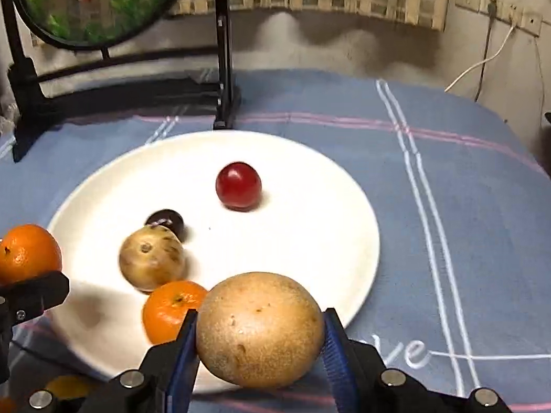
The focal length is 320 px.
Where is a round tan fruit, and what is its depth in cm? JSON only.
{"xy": [261, 325], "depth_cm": 9.6}
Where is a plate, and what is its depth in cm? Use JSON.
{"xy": [313, 228], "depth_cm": 25.1}
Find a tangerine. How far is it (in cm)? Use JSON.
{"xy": [167, 304], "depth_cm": 16.5}
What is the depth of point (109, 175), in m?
0.280
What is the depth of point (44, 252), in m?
0.139
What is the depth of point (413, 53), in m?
0.813
